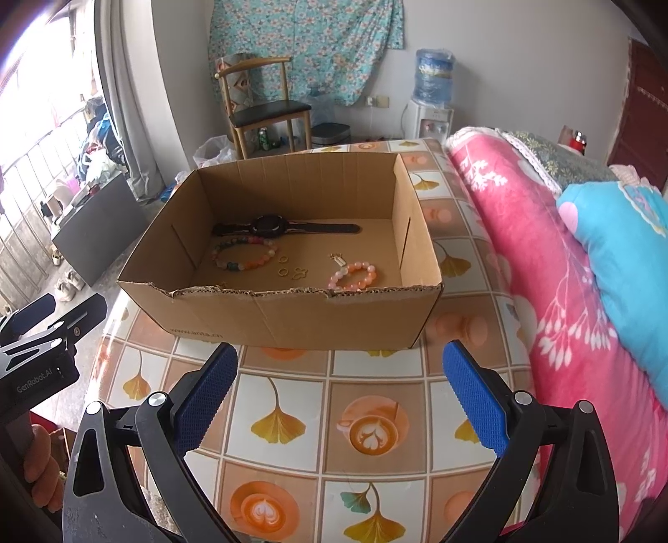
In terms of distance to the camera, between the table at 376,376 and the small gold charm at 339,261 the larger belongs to the small gold charm.
